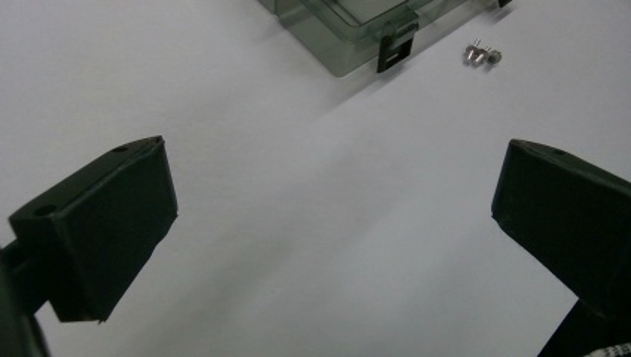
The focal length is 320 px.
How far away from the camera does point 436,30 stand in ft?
0.755

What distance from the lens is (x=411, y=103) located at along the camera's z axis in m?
0.201

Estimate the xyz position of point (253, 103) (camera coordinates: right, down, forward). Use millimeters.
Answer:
(-36, -43, 185)

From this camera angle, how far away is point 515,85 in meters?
0.220

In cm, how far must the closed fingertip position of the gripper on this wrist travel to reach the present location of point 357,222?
6.6

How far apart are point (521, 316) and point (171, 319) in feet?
0.540

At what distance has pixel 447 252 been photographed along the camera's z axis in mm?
166

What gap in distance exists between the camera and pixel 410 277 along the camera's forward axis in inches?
6.22

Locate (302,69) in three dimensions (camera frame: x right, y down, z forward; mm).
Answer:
(-8, -68, 200)

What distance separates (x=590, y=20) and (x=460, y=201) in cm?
21.6

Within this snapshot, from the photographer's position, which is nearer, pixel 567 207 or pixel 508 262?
pixel 567 207

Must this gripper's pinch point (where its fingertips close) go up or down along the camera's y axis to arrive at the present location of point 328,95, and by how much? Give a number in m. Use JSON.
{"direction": "up", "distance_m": 0.045}

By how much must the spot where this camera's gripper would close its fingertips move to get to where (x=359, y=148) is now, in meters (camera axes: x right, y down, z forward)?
(0.020, -0.013, 0.076)

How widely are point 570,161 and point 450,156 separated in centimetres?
12.2

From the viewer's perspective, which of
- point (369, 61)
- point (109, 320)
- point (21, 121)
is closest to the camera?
point (109, 320)

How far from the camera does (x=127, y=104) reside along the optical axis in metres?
0.174

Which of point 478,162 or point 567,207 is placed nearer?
point 567,207

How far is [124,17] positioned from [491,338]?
0.271m

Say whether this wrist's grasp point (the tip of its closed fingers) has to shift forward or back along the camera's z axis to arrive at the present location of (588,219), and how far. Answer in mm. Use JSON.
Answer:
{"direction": "back", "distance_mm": 44}

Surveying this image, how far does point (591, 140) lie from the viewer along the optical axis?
8.28 inches

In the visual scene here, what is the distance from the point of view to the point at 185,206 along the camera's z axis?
156mm

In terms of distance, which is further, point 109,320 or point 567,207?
point 109,320

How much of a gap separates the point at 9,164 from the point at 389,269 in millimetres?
189

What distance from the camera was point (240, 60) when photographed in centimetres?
19.6

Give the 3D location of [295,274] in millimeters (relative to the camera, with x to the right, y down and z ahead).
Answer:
(-9, 45, 151)

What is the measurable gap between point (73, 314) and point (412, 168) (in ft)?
0.529

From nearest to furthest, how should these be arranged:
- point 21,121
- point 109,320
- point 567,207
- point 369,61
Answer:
point 567,207 < point 109,320 < point 21,121 < point 369,61
